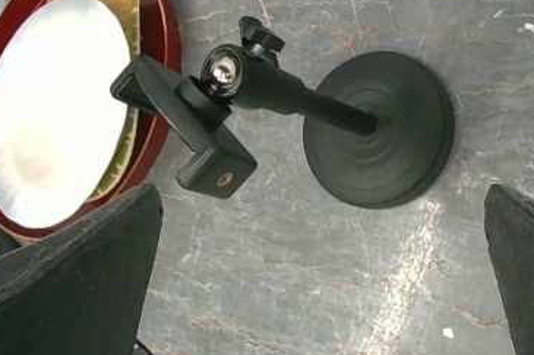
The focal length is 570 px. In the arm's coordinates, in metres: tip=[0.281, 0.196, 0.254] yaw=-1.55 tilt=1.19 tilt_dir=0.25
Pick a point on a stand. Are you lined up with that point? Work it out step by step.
Stand: at (379, 126)
Going straight down, the gripper lands at: (515, 241)
Error right in the image ≈ -0.079 m
Error up in the image ≈ 0.079 m
Image right, in the arm's axes = (cos(yaw), sin(yaw)) = (cos(-1.55), sin(-1.55)) = (0.021, -1.000)
Image up, in the arm's axes = (-sin(yaw), cos(yaw)) = (1.000, 0.021)
Move = error right × image right + error up × image up = -0.079 × (0.021, -1.000) + 0.079 × (1.000, 0.021) = (0.077, 0.081) m
Goal = tip + move = (0.281, 0.196) + (0.077, 0.081) = (0.358, 0.277) m
Distance to move = √(0.077² + 0.081²) = 0.112 m
Lined up (within 0.02 m)? 0.112 ≥ 0.02, so no
